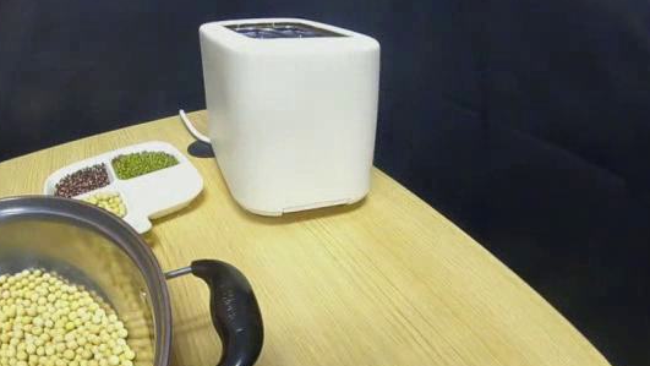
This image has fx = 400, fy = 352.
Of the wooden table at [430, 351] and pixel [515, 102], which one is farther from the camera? pixel [515, 102]
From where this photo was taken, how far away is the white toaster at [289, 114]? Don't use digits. two hundred sixty-four millimetres
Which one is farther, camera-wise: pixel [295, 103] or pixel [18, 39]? pixel [18, 39]
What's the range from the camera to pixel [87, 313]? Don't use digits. one hundred eighty-nine millimetres
